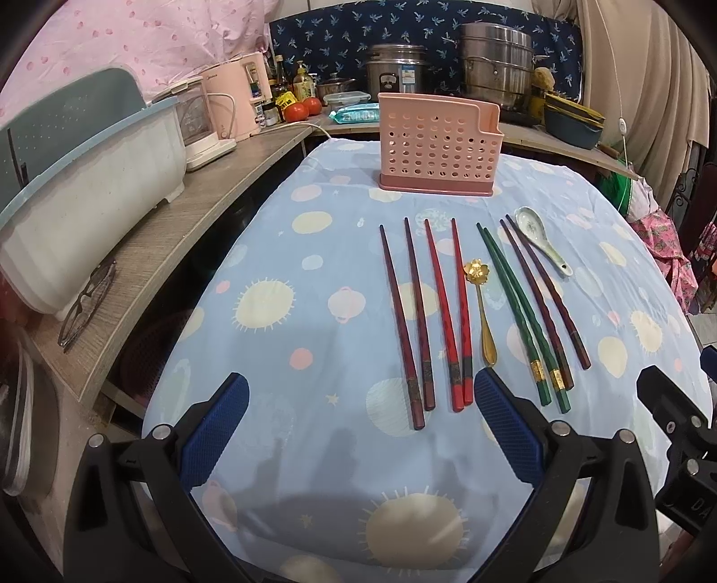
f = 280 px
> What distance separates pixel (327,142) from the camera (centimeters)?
61.9 cm.
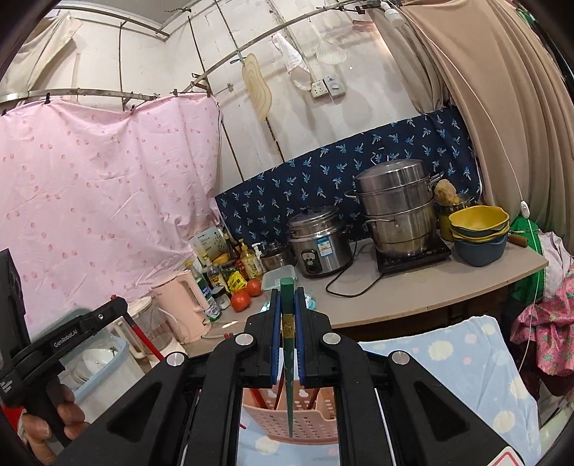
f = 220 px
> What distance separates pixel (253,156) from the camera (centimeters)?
125.5 cm.
